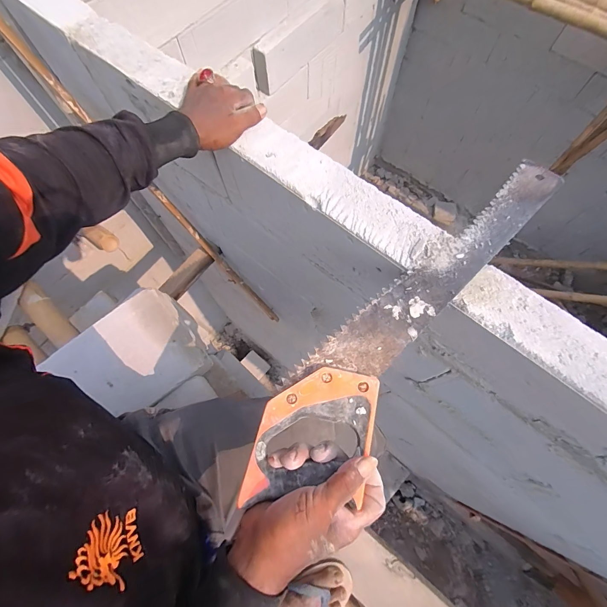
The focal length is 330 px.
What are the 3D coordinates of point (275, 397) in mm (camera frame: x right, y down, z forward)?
(-29, 97, 340)

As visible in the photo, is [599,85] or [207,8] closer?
[207,8]

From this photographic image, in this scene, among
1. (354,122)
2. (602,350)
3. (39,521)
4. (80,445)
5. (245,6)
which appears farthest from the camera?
(354,122)

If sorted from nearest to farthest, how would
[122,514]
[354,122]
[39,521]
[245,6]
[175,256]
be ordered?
[39,521]
[122,514]
[245,6]
[175,256]
[354,122]

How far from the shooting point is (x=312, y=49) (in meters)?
1.548

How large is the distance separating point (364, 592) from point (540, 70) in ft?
8.485

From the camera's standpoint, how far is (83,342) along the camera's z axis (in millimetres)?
625

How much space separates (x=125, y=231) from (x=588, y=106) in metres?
2.493

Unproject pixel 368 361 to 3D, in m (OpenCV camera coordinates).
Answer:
(0.071, 0.063, 0.361)

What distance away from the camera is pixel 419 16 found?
2002mm

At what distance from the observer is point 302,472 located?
31.1 cm

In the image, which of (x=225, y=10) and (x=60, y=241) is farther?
(x=225, y=10)

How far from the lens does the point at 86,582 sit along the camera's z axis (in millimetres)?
207

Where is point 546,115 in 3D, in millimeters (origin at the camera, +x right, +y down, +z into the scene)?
(1504, -1163, 2037)

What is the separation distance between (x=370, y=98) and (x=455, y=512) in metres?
2.966

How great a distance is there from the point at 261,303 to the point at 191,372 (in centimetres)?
53.5

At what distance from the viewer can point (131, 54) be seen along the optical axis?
1.762 ft

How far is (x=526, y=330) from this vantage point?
1.249 feet

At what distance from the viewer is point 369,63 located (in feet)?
6.581

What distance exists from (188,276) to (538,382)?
894 millimetres

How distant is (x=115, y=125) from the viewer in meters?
0.390

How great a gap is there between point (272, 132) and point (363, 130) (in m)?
2.470

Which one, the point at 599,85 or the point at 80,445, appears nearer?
the point at 80,445
